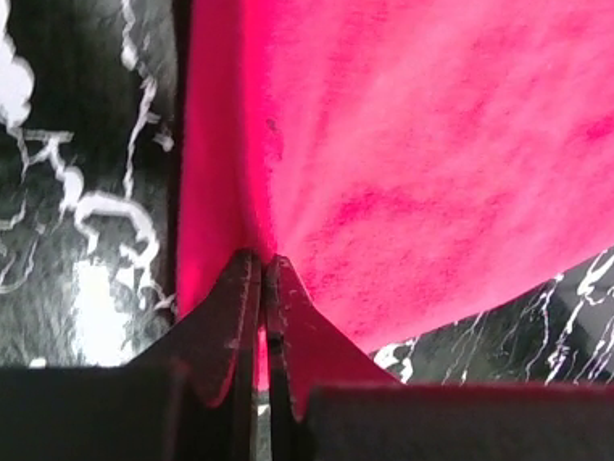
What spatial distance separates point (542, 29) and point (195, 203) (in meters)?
0.101

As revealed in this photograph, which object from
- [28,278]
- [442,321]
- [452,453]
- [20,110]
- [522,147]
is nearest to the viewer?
[452,453]

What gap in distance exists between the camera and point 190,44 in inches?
4.82

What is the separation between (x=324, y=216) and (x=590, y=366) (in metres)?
0.318

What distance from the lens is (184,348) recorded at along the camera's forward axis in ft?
0.286

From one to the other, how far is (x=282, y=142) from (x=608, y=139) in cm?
12.5

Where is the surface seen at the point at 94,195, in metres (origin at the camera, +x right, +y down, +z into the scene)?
(-0.046, -0.008, 0.134)

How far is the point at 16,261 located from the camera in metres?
0.134

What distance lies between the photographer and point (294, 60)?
129 mm

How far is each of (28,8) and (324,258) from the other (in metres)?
0.096

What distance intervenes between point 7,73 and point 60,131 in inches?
0.63

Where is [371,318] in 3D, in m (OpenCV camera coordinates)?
(0.019, 0.026, 0.193)

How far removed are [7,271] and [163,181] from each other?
3.9 cm

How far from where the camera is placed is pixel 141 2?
113mm

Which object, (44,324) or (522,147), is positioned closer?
(44,324)

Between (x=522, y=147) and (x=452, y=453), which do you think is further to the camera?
(x=522, y=147)

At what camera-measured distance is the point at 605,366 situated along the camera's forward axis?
0.430m

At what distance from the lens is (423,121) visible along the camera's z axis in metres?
0.161

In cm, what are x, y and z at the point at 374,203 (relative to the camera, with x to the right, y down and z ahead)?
(1.8, -0.7, 16.8)

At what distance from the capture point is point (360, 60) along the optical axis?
13.8 centimetres

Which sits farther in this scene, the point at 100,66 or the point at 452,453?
the point at 100,66

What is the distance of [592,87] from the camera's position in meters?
0.188

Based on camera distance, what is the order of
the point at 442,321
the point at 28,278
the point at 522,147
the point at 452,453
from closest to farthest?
the point at 452,453
the point at 28,278
the point at 522,147
the point at 442,321
